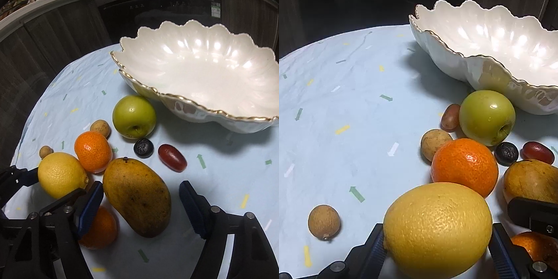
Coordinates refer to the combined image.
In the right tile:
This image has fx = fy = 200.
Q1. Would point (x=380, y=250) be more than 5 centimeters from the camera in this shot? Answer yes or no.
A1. yes

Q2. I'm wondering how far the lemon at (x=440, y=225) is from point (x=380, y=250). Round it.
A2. Close to 3 centimeters.

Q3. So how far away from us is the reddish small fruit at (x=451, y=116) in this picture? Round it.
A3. Roughly 18 centimeters from the viewpoint.

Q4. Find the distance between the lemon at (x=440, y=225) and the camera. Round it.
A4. It's about 8 centimeters away.

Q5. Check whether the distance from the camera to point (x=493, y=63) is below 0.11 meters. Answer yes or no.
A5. no

